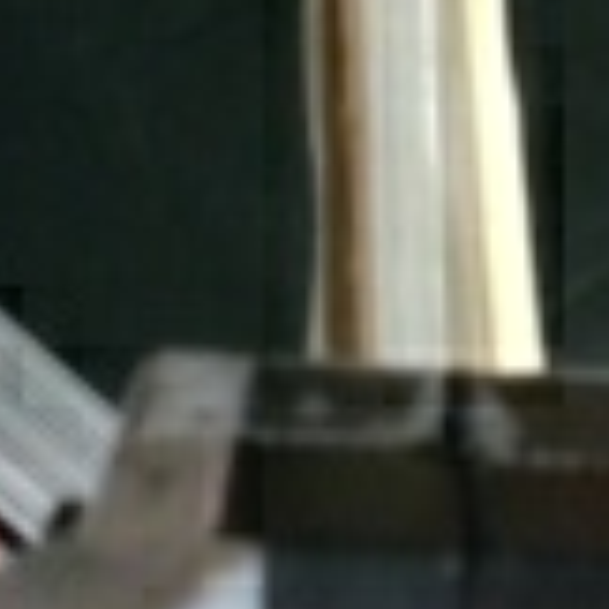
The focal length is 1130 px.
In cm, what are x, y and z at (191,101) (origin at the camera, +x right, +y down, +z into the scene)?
(-5.4, -9.9, 55.8)

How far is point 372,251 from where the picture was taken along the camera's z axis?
0.237ft

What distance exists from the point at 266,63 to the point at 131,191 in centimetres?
10.7

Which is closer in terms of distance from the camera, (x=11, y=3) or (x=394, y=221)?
(x=394, y=221)

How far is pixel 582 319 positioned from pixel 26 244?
300 millimetres

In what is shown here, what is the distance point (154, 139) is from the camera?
57.5 cm

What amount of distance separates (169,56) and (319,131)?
19.45 inches

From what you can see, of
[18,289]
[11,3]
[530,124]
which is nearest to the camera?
[530,124]

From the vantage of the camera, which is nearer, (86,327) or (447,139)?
(447,139)

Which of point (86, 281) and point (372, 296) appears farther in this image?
point (86, 281)

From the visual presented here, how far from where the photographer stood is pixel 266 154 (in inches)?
21.85

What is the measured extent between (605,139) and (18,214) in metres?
0.314

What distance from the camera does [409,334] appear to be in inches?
2.86

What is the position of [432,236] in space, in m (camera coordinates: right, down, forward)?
(0.008, -0.004, 0.071)

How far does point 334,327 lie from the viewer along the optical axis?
7.6 cm

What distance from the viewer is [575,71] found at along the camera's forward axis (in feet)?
1.557

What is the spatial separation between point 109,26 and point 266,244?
0.129 metres

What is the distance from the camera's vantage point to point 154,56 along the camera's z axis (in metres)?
0.555

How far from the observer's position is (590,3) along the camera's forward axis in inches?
18.12

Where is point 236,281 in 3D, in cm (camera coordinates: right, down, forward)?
(-3.5, -1.2, 59.4)

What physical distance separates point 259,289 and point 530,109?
6.93 inches

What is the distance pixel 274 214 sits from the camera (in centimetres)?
56.8

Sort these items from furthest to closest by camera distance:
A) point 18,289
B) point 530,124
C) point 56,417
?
1. point 18,289
2. point 530,124
3. point 56,417
